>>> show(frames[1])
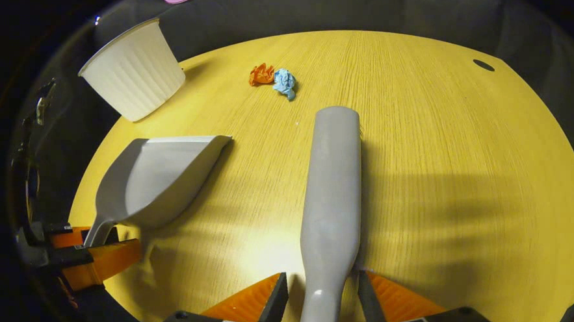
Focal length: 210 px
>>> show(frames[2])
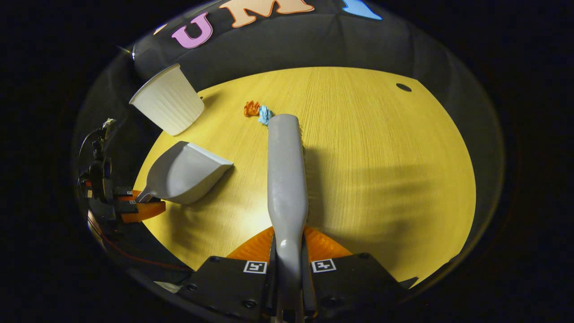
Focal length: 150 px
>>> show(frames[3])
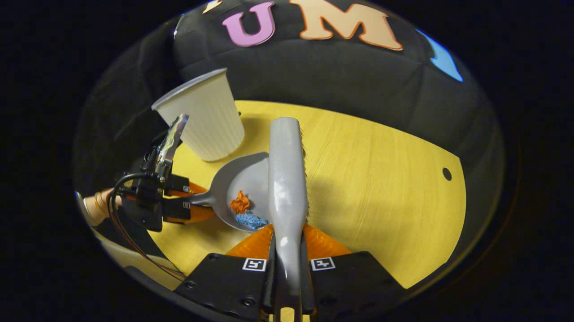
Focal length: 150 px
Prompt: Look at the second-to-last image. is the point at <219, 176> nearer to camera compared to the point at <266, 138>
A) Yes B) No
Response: A)

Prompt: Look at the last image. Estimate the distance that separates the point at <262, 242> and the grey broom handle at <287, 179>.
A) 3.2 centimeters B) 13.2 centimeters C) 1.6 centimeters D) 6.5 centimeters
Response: D)

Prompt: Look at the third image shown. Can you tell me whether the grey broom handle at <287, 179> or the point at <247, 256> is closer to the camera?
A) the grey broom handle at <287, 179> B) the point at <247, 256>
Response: B)

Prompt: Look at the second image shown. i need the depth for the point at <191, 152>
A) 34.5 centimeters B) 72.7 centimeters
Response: A)

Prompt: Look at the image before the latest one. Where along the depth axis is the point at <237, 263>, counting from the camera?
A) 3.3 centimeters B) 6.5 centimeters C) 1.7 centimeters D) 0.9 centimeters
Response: B)

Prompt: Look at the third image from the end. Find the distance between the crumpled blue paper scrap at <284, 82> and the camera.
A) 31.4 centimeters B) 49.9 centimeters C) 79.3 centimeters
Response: A)

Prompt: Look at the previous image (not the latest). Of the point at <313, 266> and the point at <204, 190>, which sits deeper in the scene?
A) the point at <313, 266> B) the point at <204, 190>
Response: B)

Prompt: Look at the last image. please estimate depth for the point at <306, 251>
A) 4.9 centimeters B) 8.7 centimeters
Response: B)

